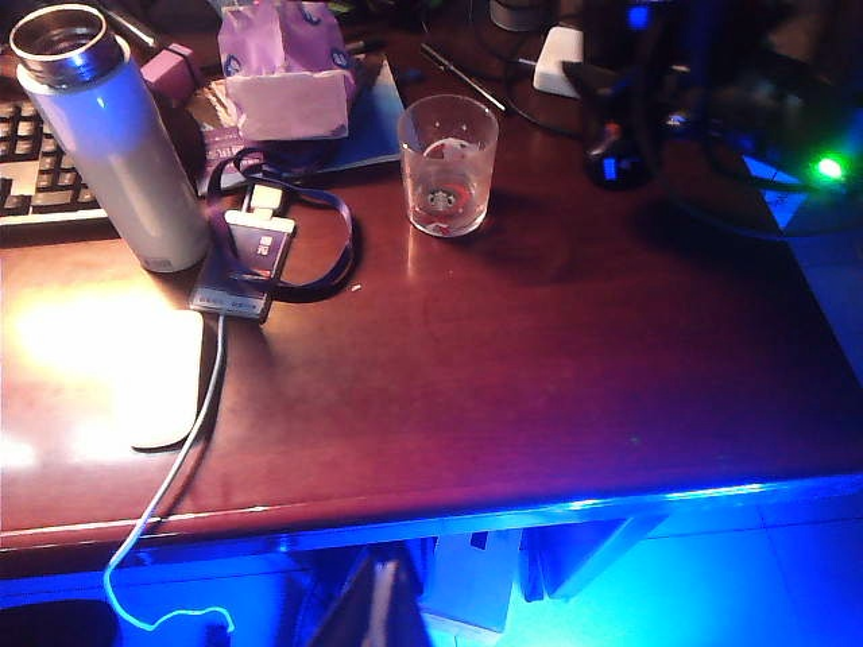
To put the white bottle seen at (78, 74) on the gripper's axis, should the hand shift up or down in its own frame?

Move up.

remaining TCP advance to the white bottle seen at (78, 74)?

Approx. 0.319 m.

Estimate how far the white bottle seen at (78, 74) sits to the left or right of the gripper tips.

0.207 m left, roughly.

